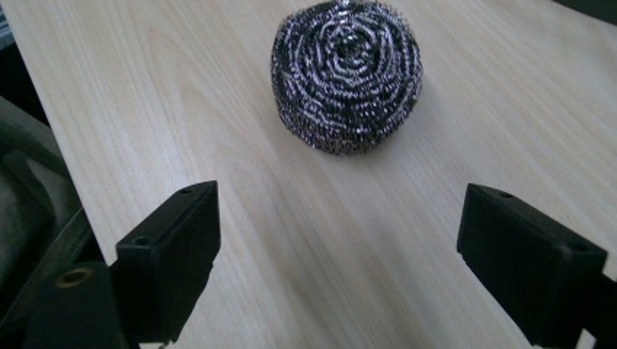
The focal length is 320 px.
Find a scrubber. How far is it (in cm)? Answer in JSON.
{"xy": [347, 74], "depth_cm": 11.7}
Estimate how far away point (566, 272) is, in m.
0.061
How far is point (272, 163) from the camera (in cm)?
14.9
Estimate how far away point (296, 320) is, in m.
0.133
